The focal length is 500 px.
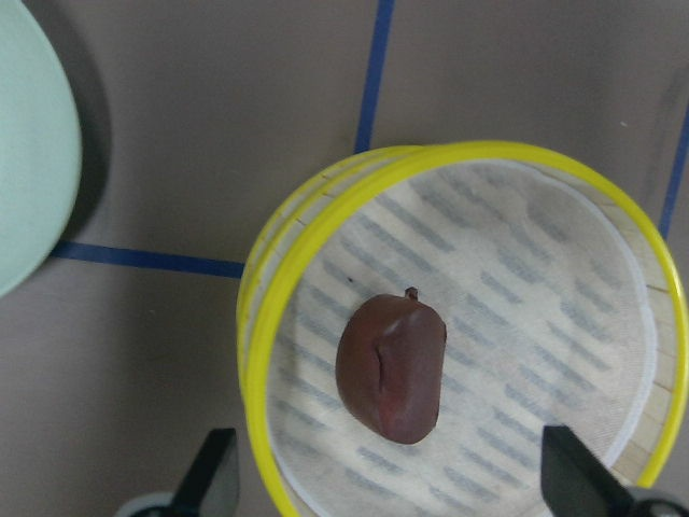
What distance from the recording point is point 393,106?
0.317m

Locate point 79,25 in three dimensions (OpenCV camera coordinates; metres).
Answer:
(-0.145, -0.127, 0.269)

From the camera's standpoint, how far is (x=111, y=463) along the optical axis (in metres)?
0.320

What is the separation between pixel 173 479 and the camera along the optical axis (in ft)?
1.084

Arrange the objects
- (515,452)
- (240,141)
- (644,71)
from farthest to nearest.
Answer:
(644,71) > (240,141) > (515,452)

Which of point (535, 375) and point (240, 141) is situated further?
point (240, 141)

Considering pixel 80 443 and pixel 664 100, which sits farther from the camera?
pixel 664 100

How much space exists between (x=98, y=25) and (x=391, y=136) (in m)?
0.178

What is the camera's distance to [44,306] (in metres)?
0.294

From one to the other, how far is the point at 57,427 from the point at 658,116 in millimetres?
458

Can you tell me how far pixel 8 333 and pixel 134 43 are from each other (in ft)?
0.599

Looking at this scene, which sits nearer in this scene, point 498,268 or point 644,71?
point 498,268

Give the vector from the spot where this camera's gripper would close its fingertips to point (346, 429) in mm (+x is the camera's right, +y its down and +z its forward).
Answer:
(-13, 28, 93)

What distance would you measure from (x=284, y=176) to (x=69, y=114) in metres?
0.119

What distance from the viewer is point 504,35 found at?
0.324 m

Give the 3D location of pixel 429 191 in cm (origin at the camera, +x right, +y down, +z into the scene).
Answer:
(3.9, -3.3, 24.0)

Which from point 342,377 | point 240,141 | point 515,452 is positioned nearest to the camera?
point 342,377

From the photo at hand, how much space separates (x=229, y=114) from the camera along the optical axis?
0.972ft

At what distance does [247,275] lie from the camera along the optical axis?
0.291m

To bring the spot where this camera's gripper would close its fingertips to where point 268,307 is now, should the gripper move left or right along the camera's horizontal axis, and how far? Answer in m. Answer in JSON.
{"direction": "left", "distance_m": 0.044}

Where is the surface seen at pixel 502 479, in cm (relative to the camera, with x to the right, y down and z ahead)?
(8.7, 12.3, 28.0)

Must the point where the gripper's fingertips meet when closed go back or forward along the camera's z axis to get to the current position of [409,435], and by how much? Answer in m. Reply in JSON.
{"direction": "forward", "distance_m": 0.056}

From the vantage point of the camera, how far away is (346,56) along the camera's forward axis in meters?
0.305

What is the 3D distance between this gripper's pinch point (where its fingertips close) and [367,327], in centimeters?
6.4

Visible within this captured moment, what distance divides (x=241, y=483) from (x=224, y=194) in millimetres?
196

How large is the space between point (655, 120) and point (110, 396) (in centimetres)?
41.8

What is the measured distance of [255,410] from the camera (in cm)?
20.3
